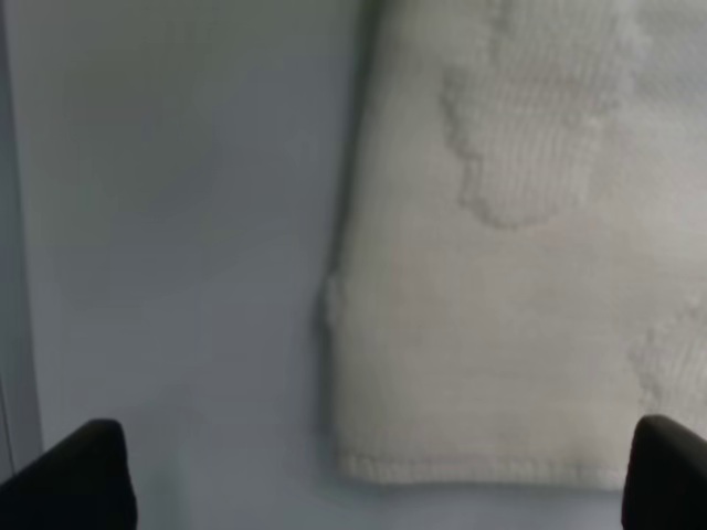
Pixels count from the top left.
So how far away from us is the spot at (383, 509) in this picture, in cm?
about 16.7 cm
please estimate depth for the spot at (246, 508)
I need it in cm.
about 17.0 cm
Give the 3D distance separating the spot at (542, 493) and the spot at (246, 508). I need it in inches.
about 2.9 in
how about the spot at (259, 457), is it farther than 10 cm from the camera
yes
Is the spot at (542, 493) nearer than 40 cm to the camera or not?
yes
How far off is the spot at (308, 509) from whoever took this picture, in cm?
about 16.9 cm
